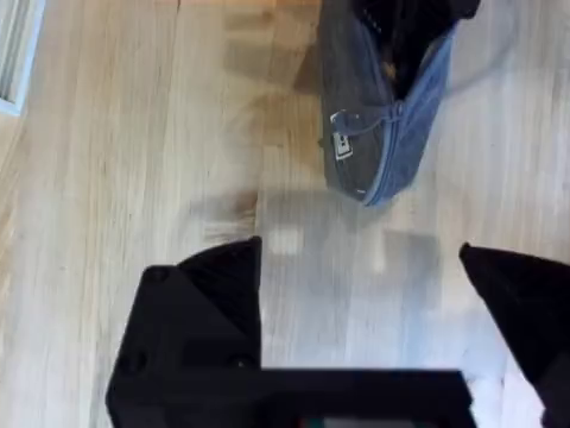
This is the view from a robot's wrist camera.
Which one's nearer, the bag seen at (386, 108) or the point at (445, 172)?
bag seen at (386, 108)
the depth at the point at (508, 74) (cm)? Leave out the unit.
39.1
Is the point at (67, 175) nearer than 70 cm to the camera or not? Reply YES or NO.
YES.
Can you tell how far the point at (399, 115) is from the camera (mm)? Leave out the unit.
306
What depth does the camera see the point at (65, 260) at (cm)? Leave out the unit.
40.4
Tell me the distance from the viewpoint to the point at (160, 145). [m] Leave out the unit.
0.403
